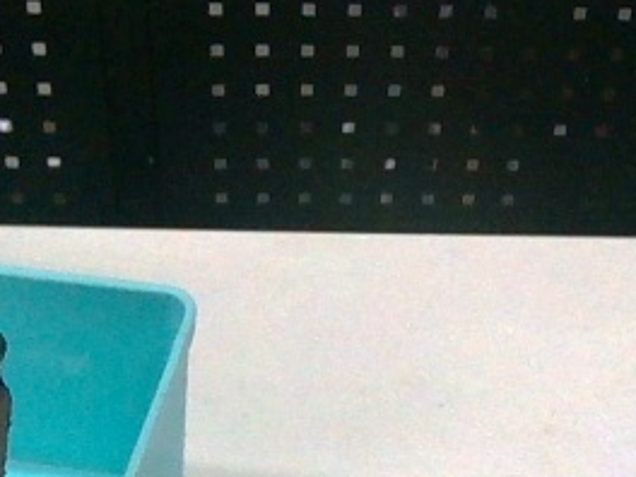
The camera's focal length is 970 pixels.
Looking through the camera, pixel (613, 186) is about 851 mm away.
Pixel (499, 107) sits 806 mm from the camera.
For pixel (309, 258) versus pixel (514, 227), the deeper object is pixel (514, 227).
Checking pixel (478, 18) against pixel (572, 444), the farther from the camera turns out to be pixel (478, 18).
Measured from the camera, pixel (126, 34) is 759 mm away.
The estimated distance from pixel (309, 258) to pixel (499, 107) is 332 mm.
